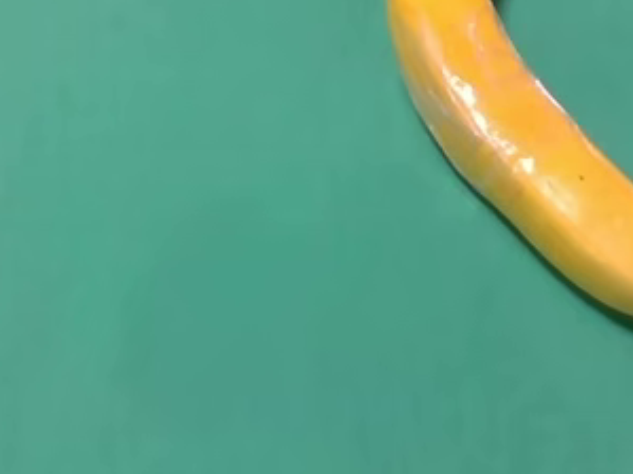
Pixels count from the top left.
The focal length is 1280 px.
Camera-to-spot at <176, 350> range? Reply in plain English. As far as I can tell, the spot at <176, 350> is 15.8 inches from the camera.
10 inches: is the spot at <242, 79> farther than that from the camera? Yep
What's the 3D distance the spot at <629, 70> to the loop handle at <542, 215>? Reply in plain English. I can't spot any loop handle.
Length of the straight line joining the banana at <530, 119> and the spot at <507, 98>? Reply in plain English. The straight-line distance between the banana at <530, 119> and the spot at <507, 98> is 0.4 inches.
